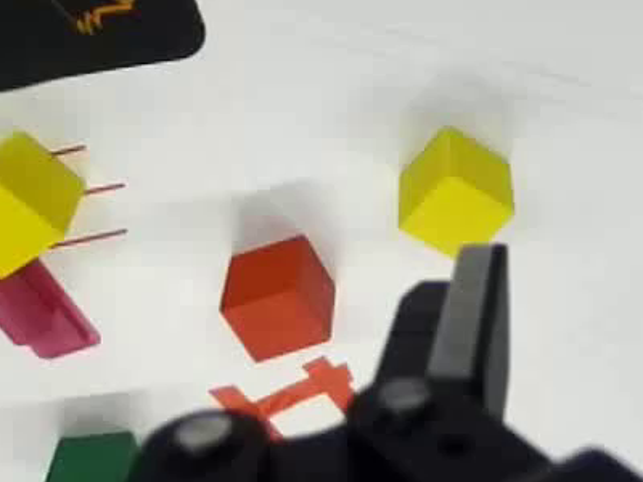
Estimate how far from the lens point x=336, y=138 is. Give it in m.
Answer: roughly 0.688 meters
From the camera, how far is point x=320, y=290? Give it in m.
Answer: roughly 0.726 meters
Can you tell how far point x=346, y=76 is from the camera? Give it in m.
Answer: roughly 0.659 meters
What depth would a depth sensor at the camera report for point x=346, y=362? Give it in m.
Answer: roughly 0.802 meters
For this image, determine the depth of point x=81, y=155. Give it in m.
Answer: roughly 0.705 meters
